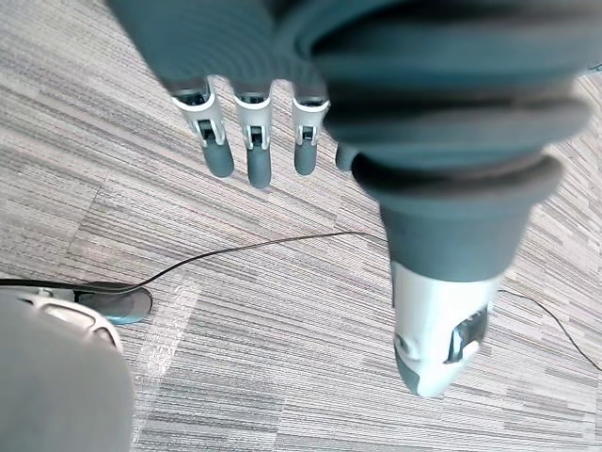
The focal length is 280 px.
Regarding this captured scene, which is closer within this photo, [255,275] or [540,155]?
[540,155]

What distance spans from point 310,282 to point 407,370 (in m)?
0.550

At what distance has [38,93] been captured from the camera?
0.480m

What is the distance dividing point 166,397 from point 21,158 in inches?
18.84

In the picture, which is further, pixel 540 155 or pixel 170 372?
pixel 170 372

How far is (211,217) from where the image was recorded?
58.3 cm

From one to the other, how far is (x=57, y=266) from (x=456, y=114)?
24.10 inches

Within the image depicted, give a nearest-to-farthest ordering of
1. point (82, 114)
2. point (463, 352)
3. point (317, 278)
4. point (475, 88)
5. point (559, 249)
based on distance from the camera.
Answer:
point (475, 88) < point (463, 352) < point (82, 114) < point (317, 278) < point (559, 249)

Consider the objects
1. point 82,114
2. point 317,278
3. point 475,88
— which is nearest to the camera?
point 475,88

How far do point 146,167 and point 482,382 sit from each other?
3.511 ft

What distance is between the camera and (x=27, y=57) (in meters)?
0.478

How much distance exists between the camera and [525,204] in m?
0.064

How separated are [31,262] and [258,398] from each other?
476 millimetres

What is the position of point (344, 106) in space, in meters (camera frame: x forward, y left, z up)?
(0.060, -0.008, 0.027)

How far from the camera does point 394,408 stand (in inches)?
29.23

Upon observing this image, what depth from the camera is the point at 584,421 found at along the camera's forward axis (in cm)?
106.4

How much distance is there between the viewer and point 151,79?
55.8 centimetres

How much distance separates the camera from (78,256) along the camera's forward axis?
485 millimetres

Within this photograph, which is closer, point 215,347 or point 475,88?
point 475,88

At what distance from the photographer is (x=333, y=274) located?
0.694 metres

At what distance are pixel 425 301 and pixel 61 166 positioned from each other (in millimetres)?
619

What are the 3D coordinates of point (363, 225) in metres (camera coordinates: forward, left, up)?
(0.741, -0.147, 0.020)

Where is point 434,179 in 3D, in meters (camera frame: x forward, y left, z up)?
(0.061, -0.027, 0.012)
